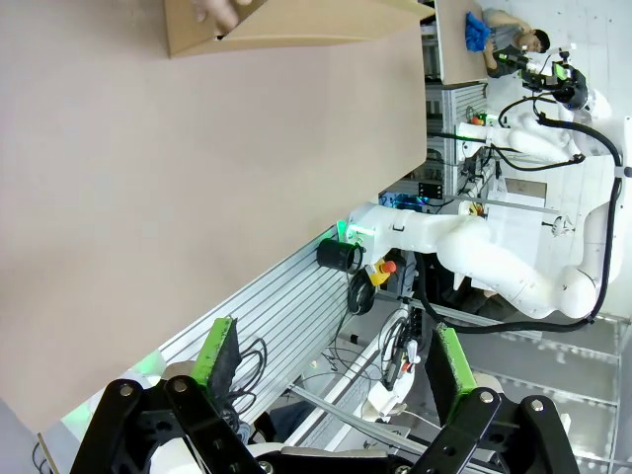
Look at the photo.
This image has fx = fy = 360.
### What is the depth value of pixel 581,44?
2187 millimeters

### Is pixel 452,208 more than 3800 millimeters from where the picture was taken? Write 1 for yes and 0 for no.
0

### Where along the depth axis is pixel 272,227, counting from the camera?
598 millimeters

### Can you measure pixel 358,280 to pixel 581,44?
3076 millimeters

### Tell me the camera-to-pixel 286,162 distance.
596 millimeters

